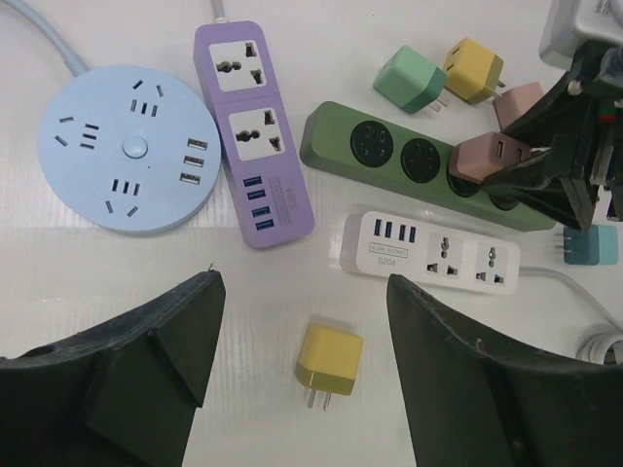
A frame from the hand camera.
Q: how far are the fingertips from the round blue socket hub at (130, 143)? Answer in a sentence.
I estimate 0.163 m.
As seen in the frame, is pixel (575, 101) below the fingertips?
No.
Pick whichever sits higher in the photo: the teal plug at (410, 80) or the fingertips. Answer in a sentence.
The teal plug at (410, 80) is higher in the photo.
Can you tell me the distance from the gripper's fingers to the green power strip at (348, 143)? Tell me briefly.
About 0.168 m from the green power strip.
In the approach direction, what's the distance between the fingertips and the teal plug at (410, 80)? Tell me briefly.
0.204 m.
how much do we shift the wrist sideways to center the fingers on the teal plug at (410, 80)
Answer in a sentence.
I'd say 0.077 m right.
